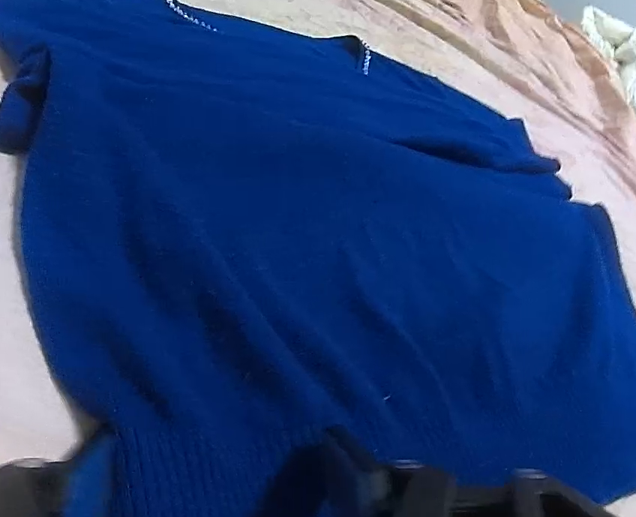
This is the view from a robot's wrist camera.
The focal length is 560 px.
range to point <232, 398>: 15.5 centimeters
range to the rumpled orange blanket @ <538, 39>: 89.3 centimeters
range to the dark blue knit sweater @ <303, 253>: 22.9 centimeters
